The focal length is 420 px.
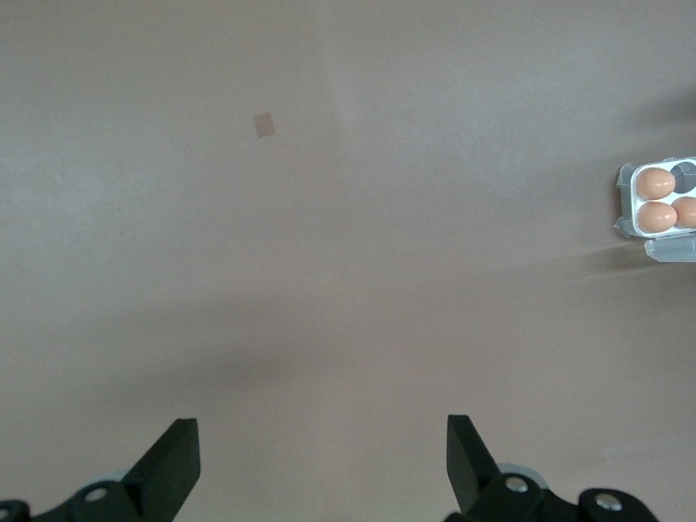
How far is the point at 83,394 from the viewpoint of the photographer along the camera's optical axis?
0.614m

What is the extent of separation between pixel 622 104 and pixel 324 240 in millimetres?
447

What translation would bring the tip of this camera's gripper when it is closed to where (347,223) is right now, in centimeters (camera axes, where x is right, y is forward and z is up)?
(0.5, 42.1, 12.1)

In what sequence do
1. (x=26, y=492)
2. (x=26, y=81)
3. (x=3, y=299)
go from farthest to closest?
1. (x=26, y=492)
2. (x=3, y=299)
3. (x=26, y=81)

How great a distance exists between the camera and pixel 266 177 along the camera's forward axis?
57.4 cm

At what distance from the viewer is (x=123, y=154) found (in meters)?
0.564

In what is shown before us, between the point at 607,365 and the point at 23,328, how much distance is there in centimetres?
85.5

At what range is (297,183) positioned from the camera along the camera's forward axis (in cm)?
57.6

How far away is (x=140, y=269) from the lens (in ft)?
1.931

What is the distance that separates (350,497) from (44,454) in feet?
1.532

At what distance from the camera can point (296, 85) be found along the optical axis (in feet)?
1.823

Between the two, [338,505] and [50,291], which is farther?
[338,505]

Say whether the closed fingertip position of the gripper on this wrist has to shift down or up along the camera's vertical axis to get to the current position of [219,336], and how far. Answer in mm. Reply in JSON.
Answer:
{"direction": "down", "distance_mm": 40}

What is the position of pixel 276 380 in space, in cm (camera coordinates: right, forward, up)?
(-10.9, 61.8, -16.8)

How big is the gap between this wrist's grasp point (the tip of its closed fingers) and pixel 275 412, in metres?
0.497

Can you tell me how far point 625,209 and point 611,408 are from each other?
0.301m

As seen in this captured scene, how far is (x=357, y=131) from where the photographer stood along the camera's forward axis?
567 mm

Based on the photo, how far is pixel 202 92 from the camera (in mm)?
555

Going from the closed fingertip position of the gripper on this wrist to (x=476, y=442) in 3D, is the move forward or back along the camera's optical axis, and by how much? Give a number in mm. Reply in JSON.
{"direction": "back", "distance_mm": 39}

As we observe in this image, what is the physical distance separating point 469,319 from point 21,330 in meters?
0.643

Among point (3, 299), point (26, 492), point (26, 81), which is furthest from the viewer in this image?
point (26, 492)

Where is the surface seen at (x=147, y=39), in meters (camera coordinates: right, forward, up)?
(-0.265, 0.543, 0.294)

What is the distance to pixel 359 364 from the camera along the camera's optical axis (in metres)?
0.617

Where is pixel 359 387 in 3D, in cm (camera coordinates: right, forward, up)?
(1.2, 62.2, -18.0)

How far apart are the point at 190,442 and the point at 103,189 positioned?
53.3 centimetres
